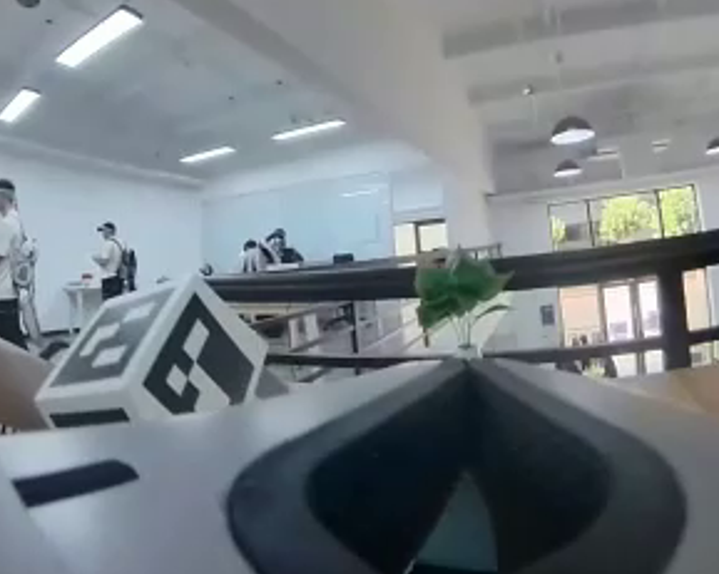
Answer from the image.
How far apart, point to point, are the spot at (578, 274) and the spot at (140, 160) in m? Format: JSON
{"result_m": 6.40}

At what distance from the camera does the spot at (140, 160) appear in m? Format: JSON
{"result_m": 5.48}

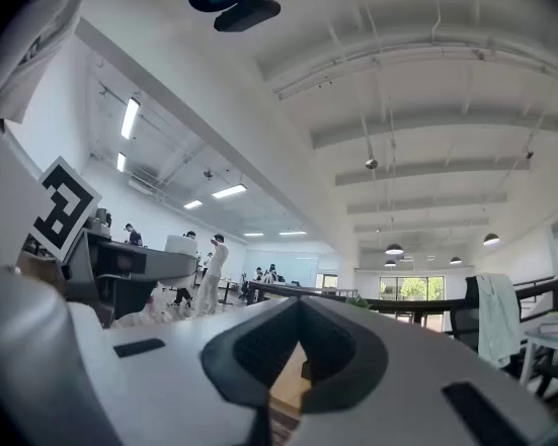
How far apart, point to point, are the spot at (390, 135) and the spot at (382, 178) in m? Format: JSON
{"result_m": 1.21}

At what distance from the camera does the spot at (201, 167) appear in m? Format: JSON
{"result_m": 3.97}

